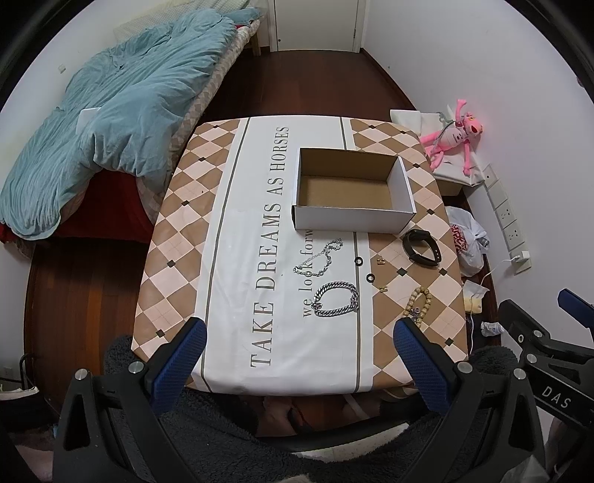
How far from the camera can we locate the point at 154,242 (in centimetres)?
36.1

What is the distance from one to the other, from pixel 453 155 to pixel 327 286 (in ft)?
2.986

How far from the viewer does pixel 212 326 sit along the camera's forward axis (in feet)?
1.010

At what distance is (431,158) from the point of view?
74.8 cm

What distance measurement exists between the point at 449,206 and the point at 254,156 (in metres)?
0.811

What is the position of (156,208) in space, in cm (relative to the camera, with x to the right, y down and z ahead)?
(-36.0, -11.1, 48.8)

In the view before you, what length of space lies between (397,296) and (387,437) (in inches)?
9.45

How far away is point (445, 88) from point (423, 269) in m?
1.086

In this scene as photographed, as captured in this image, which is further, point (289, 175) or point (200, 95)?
point (200, 95)

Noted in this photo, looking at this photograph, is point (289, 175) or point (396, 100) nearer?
point (289, 175)

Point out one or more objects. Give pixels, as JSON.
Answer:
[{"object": "rumpled teal quilt", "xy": [111, 112]}]

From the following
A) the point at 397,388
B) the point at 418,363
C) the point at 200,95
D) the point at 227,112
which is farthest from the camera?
the point at 227,112

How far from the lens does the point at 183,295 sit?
32.6cm

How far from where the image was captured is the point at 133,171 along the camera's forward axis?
1.241 ft

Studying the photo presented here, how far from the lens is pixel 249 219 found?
0.375 m

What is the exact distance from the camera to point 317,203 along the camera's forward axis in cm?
38.4

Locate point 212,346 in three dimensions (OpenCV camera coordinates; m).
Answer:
(-0.125, 0.136, 0.297)

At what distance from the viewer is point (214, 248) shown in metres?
0.355
